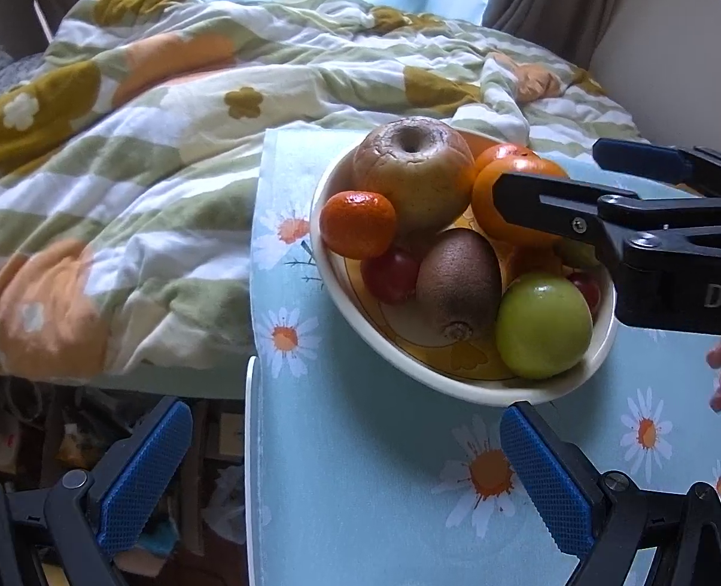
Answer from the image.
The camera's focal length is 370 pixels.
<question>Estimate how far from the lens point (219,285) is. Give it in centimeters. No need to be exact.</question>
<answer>38cm</answer>
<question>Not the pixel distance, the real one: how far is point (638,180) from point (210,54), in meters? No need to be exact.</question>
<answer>0.75m</answer>
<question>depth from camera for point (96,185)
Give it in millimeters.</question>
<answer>434mm</answer>
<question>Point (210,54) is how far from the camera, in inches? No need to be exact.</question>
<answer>23in</answer>
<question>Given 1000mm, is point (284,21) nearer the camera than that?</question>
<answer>yes</answer>
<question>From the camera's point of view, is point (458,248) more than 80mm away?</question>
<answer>yes</answer>
